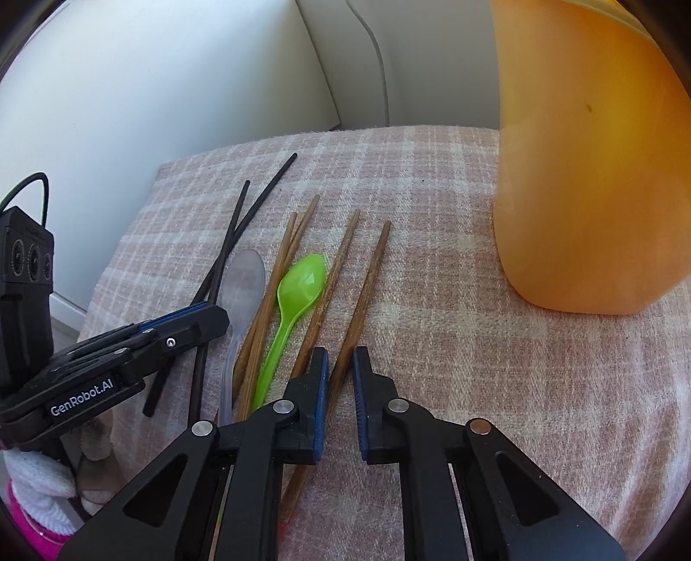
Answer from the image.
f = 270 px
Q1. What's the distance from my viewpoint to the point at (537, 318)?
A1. 10.6 centimetres

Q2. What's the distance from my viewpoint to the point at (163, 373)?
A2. 14.3 centimetres

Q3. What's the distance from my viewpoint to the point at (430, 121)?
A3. 32.0 centimetres

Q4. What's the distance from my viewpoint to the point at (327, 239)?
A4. 16.0 centimetres

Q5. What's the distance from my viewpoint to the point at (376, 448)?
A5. 6.4 centimetres

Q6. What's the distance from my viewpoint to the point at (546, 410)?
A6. 8.4 centimetres

